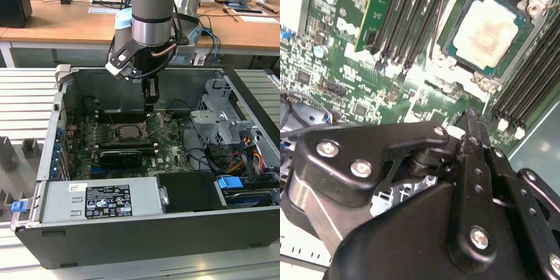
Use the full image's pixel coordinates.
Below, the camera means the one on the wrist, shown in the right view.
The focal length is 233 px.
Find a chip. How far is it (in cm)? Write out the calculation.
Pixel: (486, 31)
Opposite edges: (462, 20), (508, 47)
Size in the image = sqrt((508 - 462)**2 + (47 - 20)**2) = 53 px
Physical size ~ 4.3 cm
Depth = focal length * physical size / size in the image = 233 * 4.3 / 53 = 18.9 cm
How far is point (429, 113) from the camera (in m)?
0.24
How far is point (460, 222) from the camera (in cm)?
6.4
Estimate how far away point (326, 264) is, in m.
0.25
